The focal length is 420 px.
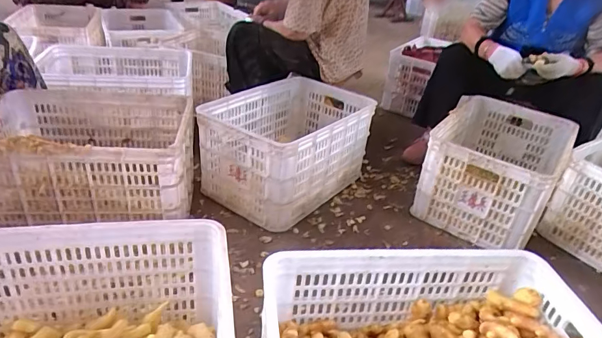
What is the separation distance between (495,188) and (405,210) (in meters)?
0.30

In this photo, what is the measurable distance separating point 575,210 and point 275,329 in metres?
1.02

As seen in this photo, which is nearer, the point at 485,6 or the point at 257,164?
the point at 257,164

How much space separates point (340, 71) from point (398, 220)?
605 mm

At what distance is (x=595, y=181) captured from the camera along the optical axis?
1.20 meters

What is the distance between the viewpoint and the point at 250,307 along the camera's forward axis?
97.4 cm

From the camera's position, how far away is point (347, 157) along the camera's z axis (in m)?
1.39

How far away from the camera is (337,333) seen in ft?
2.56

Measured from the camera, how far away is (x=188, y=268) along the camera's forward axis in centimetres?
82.4

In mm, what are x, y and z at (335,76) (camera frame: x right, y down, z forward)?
(128, -347, 1588)

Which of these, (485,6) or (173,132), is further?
(485,6)

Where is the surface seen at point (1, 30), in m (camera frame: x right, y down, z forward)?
(-0.723, -0.335, 1.024)

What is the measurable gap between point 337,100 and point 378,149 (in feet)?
0.87

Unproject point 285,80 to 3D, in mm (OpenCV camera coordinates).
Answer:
(-54, -313, 1495)

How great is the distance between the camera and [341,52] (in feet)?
5.05

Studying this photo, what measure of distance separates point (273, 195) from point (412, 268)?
0.49 m

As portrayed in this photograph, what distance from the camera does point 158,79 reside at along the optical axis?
1342 millimetres

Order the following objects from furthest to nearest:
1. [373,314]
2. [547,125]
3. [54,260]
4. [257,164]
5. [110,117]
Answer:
[547,125] > [110,117] > [257,164] > [373,314] > [54,260]

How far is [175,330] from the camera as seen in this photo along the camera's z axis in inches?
32.74

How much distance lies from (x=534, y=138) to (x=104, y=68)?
61.36 inches

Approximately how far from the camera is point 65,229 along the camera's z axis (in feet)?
2.37

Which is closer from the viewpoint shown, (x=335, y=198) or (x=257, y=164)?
(x=257, y=164)

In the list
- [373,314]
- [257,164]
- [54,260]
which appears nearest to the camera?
[54,260]
